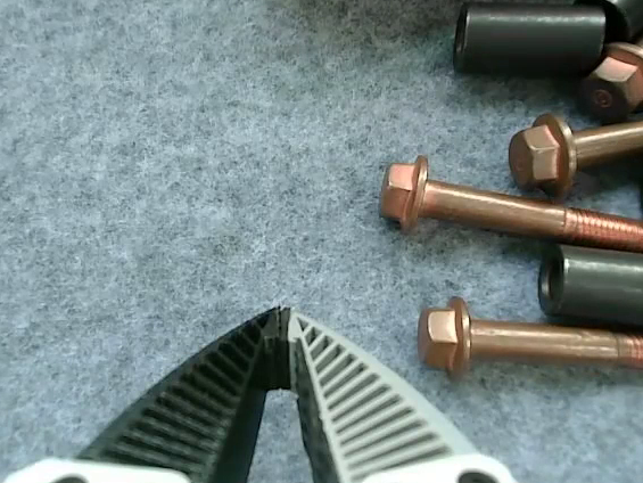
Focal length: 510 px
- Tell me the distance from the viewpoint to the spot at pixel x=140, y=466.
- roughly 7.7 cm
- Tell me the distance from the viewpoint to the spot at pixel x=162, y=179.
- roughly 13.9 cm
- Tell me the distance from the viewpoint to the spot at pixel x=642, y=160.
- roughly 13.2 cm
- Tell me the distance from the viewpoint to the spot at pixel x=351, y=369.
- roughly 9.9 cm
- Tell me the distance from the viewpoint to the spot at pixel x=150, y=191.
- roughly 13.9 cm
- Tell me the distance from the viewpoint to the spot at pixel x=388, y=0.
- roughly 14.3 cm
